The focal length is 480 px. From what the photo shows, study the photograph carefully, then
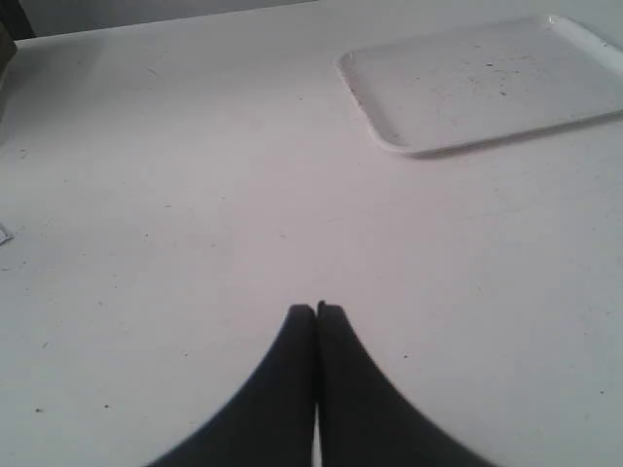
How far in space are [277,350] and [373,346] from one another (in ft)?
0.60

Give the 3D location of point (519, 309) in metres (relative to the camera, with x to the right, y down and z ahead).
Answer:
(0.119, 0.056, 0.274)

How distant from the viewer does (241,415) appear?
71 millimetres

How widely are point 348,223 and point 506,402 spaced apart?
0.491ft

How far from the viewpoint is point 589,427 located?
0.734 ft

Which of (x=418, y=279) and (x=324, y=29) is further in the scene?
(x=324, y=29)

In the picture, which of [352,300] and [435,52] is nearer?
[352,300]

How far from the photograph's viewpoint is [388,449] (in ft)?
0.20

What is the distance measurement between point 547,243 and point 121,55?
0.52 m

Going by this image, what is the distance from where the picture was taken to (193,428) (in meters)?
0.24

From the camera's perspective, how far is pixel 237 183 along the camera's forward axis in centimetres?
38.4

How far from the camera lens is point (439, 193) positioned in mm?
354

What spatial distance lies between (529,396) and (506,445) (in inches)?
1.11

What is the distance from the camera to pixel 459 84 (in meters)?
0.46

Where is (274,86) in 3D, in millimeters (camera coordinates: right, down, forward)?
(-37, -131, 498)

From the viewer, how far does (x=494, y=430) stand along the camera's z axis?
8.93 inches

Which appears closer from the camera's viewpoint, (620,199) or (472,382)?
(472,382)

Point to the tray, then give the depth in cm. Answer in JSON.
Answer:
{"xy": [487, 84], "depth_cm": 45.3}
